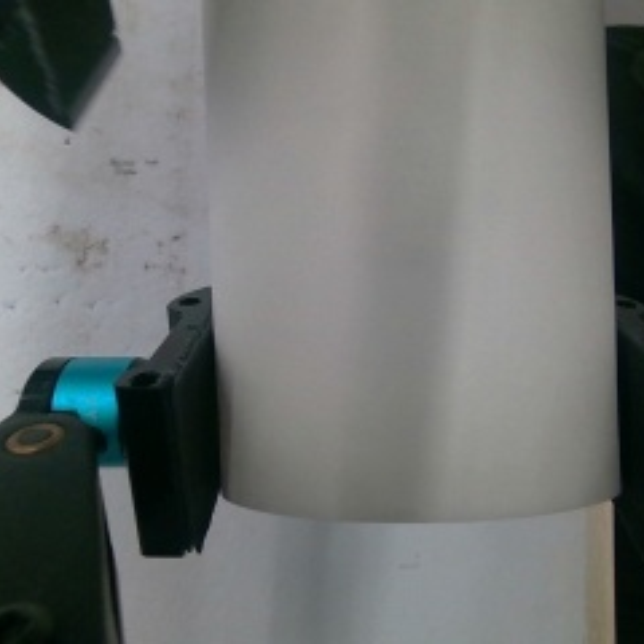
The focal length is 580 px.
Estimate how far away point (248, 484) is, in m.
0.067
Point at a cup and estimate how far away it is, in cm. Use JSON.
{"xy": [411, 266], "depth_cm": 5.9}
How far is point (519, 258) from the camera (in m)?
0.061
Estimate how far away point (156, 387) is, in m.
0.062
